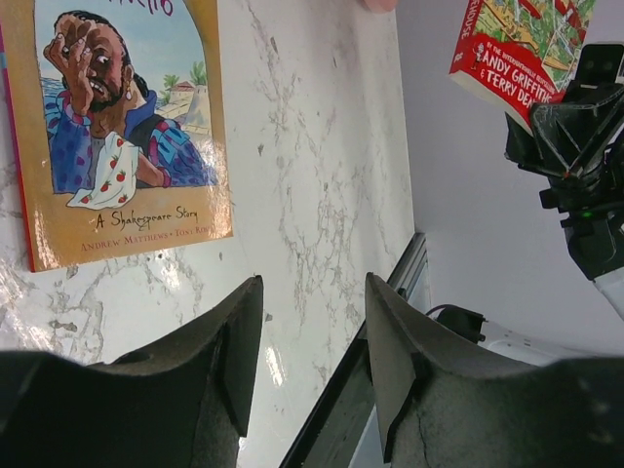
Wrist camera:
Are the gripper fingertips closer than 15 cm to the red Treehouse book? Answer in JSON. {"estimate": false}
